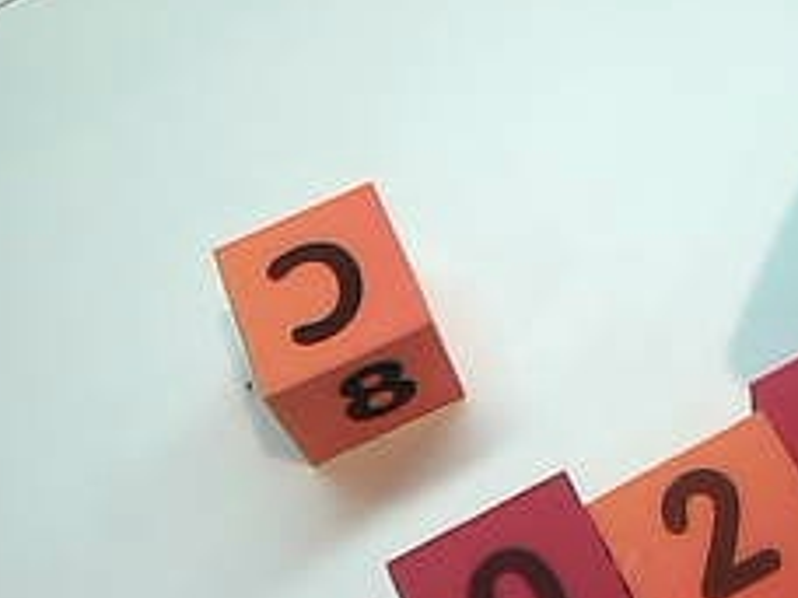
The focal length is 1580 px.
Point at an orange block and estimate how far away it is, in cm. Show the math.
Location: (330, 305)
Edges: (288, 221), (380, 432)
Span in the image = √((380 - 288)² + (432 - 221)²) = 230 px
True span ≈ 6.8 cm
Distance = focal length · true span / span in the image = 1580 · 6.8 / 230 = 46.7 cm
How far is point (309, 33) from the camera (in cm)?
56.0
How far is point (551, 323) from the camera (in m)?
0.48
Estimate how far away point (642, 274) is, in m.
0.49
